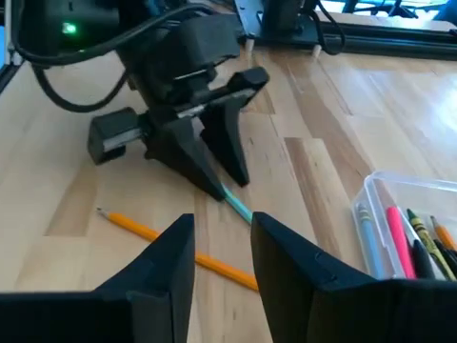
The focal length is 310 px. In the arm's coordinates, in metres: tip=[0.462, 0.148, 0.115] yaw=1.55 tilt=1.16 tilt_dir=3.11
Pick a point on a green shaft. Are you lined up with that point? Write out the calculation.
Green shaft: at (236, 202)
Where the gripper would land if it went straight down: (198, 342)
Gap right in the image ≈ 0.034 m
Gap up in the image ≈ 0.109 m
Image right, in the arm's axes = (cos(yaw), sin(yaw)) = (cos(1.55), sin(1.55)) = (0.021, 1.000)
Image up, in the arm's axes = (-sin(yaw), cos(yaw)) = (-1.000, 0.021)
Move = gap right × image right + gap up × image up = 0.034 × (0.021, 1.000) + 0.109 × (-1.000, 0.021) = (-0.108, 0.036) m
Target = tip + move = (0.462, 0.148) + (-0.108, 0.036) = (0.354, 0.184) m
Distance to move = √((-0.108)² + 0.036²) = 0.114 m
Lined up (within 0.02 m)? 0.114 ≥ 0.02, so no
